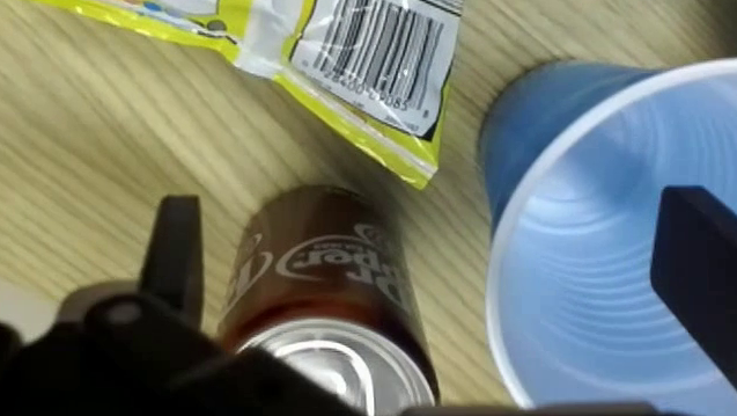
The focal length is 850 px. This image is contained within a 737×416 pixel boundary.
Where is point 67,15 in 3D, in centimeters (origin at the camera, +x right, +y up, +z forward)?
(-10.1, 6.4, 27.1)

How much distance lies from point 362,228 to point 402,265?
0.02 meters

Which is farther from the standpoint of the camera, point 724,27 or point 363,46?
point 724,27

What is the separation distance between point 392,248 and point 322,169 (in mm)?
47

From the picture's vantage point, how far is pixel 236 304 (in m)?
0.21

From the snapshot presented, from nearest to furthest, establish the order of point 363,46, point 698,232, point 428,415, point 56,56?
point 428,415 → point 698,232 → point 363,46 → point 56,56

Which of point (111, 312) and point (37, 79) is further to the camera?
point (37, 79)

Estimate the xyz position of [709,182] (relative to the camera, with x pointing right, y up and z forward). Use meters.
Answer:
(0.095, 0.008, 0.252)

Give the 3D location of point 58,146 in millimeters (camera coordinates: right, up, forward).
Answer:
(-107, 21, 283)

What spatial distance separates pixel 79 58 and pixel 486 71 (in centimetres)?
13.7

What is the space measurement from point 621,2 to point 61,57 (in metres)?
0.19

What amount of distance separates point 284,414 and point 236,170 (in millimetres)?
205

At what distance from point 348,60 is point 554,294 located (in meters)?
0.08

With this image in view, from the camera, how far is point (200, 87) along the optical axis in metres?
0.28

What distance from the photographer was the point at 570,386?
0.670 ft

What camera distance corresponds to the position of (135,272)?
0.975 ft

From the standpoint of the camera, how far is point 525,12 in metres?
0.28

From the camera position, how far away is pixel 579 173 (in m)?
0.29

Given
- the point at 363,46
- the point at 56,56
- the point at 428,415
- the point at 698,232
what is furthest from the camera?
the point at 56,56

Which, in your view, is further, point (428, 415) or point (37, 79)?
point (37, 79)

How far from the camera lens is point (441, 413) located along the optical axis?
0.341 feet

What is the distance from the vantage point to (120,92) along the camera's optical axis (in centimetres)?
27.8

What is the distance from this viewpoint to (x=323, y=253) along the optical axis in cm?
22.4
